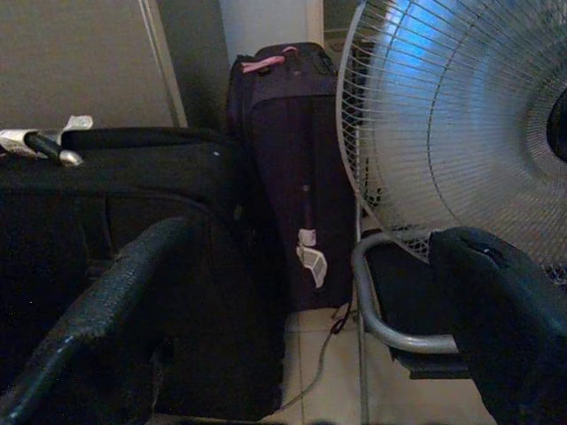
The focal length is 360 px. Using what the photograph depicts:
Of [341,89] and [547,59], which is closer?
[547,59]

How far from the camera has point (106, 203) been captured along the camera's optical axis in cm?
47.3

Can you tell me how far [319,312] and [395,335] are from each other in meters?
0.499

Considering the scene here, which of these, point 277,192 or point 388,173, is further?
point 277,192

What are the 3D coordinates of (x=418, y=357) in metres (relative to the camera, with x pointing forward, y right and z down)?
(0.459, 0.169, 0.186)

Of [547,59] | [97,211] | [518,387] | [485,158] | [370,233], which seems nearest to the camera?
[518,387]

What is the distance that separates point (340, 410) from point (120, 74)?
2.629 feet

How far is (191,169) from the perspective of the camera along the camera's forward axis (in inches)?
19.93

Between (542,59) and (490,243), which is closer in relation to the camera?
(490,243)

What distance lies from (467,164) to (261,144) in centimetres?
37.3

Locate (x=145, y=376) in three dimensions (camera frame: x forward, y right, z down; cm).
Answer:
(7.0, -2.7, 3.2)

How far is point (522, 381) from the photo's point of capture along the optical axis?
6.6 centimetres

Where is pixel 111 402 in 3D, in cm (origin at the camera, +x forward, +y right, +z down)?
(6.3, -3.1, 3.3)

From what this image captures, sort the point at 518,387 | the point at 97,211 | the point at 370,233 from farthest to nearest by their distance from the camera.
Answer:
the point at 370,233 → the point at 97,211 → the point at 518,387

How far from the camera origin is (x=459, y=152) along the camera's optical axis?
14.15 inches

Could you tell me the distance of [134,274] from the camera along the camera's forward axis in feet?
0.226

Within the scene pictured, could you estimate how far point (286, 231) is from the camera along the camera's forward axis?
2.535 feet

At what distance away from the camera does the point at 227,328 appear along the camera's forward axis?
563 millimetres

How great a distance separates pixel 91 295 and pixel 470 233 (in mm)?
85

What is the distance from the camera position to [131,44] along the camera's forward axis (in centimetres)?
62.9

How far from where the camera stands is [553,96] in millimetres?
307

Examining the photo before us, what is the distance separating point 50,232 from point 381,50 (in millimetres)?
485

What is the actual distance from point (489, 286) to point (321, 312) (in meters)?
0.909
